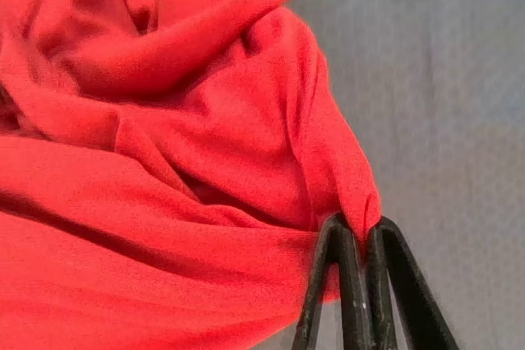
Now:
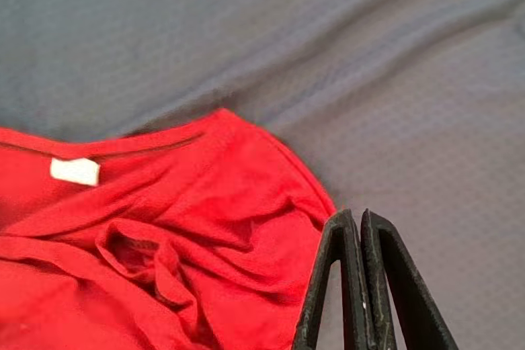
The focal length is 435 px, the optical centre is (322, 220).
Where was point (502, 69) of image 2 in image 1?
out of view
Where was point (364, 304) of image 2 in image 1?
on the gripper
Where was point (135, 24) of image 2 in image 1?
out of view
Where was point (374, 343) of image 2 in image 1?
on the gripper
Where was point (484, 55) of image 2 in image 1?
out of view
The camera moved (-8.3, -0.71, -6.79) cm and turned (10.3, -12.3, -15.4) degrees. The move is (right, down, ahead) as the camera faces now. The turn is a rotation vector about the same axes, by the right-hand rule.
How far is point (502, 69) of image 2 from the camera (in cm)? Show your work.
Match in image 1: out of view, so can't triangulate
Depth ~ 29.7 cm
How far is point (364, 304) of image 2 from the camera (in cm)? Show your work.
Match in image 1: it moves with the camera, so can't triangulate
Depth ~ 9.2 cm
